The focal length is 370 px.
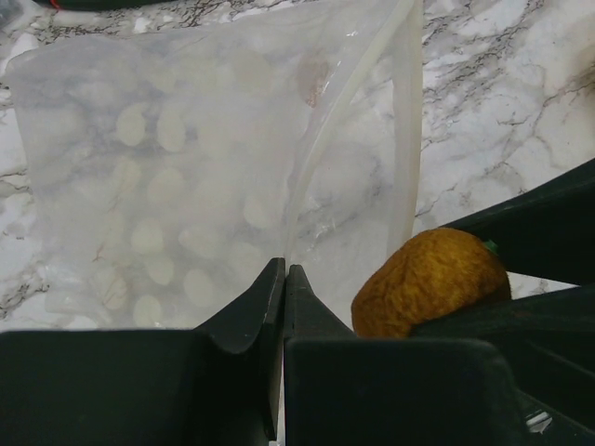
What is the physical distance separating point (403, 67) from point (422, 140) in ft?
0.229

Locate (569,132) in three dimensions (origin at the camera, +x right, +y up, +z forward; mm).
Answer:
(266, 94, 355)

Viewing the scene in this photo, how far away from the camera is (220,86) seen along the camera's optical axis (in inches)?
12.64

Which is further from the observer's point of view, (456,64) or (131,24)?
(456,64)

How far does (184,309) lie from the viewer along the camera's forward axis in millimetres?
330

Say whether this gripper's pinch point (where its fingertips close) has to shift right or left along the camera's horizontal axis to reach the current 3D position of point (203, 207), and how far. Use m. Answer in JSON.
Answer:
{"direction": "left", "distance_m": 0.080}

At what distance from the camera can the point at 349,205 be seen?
338 millimetres

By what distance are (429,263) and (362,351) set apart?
0.340 ft

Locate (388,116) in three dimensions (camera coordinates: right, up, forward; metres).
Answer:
(0.082, 0.103, 0.337)

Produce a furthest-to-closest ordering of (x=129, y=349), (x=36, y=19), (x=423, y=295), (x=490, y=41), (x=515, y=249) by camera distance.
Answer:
(x=490, y=41) → (x=36, y=19) → (x=515, y=249) → (x=423, y=295) → (x=129, y=349)

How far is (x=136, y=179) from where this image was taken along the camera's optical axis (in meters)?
0.319

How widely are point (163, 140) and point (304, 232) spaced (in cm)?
15.0

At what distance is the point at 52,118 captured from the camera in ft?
1.017

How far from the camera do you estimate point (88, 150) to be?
12.37 inches

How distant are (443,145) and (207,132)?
219 millimetres

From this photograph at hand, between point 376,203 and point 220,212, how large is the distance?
0.470 feet

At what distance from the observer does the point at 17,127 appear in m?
0.308

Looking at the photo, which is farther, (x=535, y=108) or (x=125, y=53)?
(x=535, y=108)

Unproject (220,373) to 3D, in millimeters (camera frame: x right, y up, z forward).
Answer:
(-10, -18, 44)

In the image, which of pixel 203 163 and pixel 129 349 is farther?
pixel 203 163

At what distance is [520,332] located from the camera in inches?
4.03

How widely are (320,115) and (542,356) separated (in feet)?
0.888

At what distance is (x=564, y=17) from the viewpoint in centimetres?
34.8

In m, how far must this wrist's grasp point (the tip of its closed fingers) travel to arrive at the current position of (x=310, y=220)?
0.189

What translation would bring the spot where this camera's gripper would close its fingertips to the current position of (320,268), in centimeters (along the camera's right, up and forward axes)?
(2.5, -2.0, 19.0)

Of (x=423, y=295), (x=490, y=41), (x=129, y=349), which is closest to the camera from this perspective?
(x=129, y=349)

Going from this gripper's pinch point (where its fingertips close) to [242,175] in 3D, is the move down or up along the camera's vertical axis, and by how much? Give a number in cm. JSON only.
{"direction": "up", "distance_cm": 6.6}
